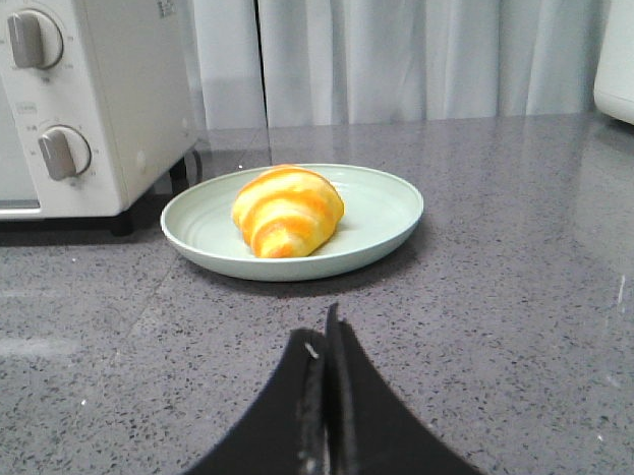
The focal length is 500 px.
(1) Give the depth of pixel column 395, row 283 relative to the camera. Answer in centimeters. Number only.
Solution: 32.1
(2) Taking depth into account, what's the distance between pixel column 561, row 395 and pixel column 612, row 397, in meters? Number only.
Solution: 0.021
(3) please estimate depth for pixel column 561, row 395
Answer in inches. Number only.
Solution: 8.9
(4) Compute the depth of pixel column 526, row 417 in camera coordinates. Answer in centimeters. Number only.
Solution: 21.6
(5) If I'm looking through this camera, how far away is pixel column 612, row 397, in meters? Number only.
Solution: 0.223
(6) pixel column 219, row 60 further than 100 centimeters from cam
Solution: No.
